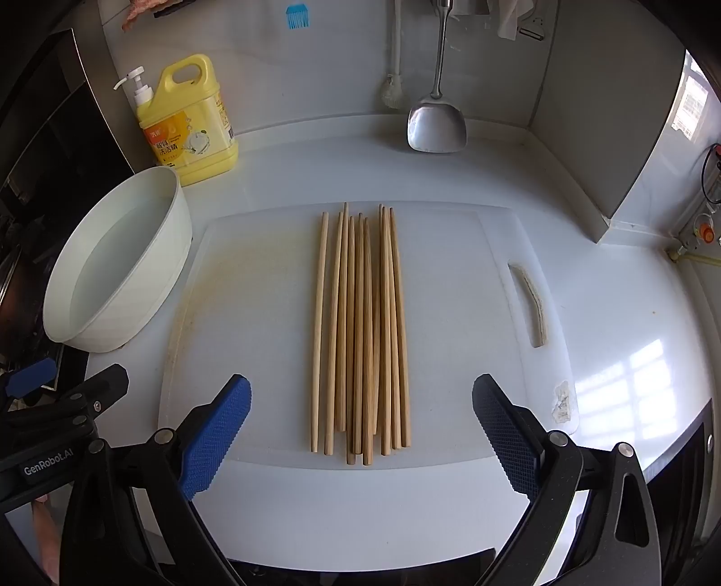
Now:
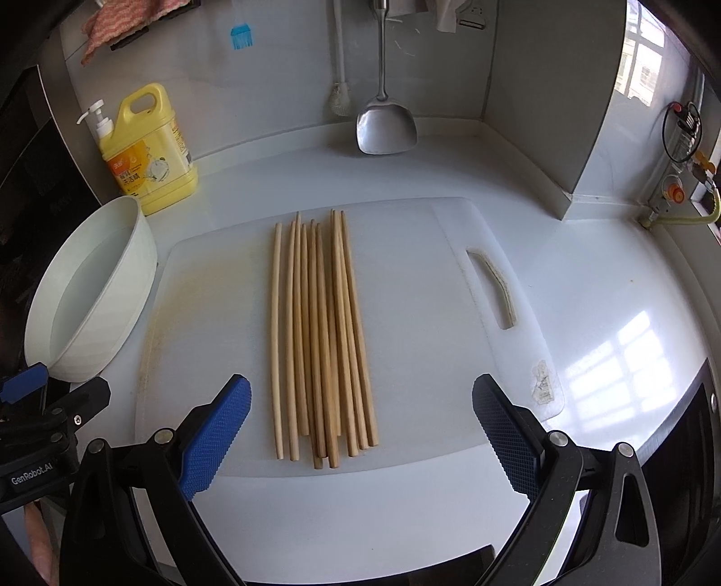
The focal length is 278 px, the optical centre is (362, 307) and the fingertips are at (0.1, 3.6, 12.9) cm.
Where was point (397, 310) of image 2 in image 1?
[439, 317]
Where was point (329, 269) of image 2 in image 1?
[376, 267]
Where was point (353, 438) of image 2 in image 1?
[387, 438]
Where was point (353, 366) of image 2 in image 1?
[395, 368]
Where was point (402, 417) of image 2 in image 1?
[434, 421]
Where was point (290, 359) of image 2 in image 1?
[332, 354]
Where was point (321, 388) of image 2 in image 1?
[361, 386]
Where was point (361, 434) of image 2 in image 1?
[395, 434]
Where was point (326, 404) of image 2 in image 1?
[365, 402]
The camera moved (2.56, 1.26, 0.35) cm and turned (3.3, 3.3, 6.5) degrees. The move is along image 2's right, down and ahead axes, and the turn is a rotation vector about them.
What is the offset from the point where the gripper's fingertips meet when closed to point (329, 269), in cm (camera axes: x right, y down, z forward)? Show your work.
In image 1: (376, 267)
Lens distortion: small
Corrected for the turn = (376, 267) rotated by (-3.3, -3.3, -6.5) degrees = (356, 283)
Parallax in x = 356 − 329 = 27 px
Pixels from centre = 356 − 362 = -6 px
Depth = (focal length × move right − pixels from centre × move ahead) ÷ parallax = (278 × 2.56 − (-6) × 0.35) ÷ 27 = (711.68 − (-2.1)) ÷ 27 = 713.78 ÷ 27 = 26.4 cm
Right of the camera = (x − centre x) × depth ÷ focal length = (329 − 362) × 26.4 ÷ 278 = -3.1 cm
Down from the camera = (y − centre y) × depth ÷ focal length = (269 − 307) × 26.4 ÷ 278 = -3.6 cm
From the fingertips = (right, down, depth) − fingertips = (-3.1, -3.6, 26.4) − (0.1, 3.6, 12.9) = (-3.2, -7.2, 13.5) cm
Between the fingers? no
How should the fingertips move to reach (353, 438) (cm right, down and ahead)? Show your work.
In image 1: (387, 438)
Lens distortion: too large to triangulate
Estimated depth ≈ 17.8 cm
Right of the camera ≈ -0.7 cm
Down from the camera ≈ 9.1 cm
From the fingertips = (right, down, depth) − fingertips = (-0.7, 9.1, 17.8) − (0.1, 3.6, 12.9) = (-0.8, 5.5, 4.9) cm
Between the fingers? no
